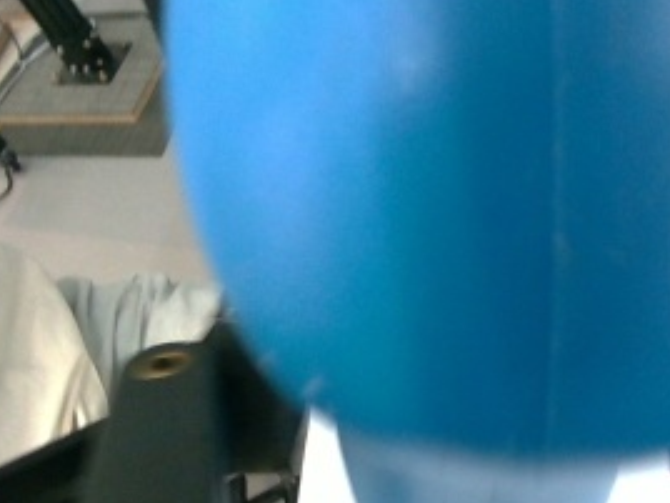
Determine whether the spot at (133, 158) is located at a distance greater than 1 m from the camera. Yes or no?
Yes
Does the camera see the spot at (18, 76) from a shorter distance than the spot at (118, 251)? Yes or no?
No
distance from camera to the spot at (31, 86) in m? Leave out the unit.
1.54
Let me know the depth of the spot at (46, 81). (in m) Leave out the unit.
1.53
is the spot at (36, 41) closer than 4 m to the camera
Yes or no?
Yes
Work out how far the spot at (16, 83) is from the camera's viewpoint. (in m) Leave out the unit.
1.56
